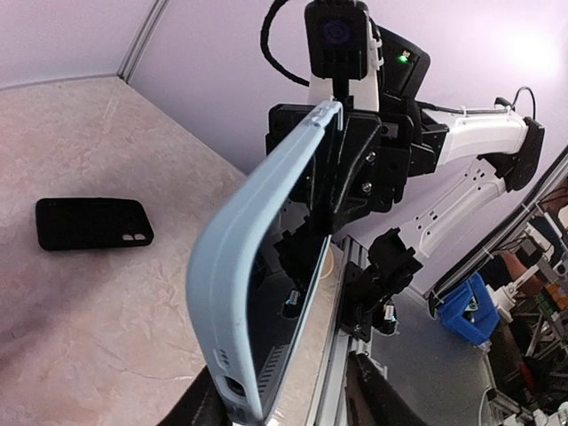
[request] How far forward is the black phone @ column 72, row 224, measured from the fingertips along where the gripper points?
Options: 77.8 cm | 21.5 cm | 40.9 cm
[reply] 21.5 cm
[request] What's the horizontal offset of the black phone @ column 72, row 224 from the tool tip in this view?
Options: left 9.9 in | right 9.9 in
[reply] left 9.9 in
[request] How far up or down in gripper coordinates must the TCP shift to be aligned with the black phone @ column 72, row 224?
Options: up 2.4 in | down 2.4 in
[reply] down 2.4 in
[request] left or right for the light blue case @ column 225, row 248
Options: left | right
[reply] left
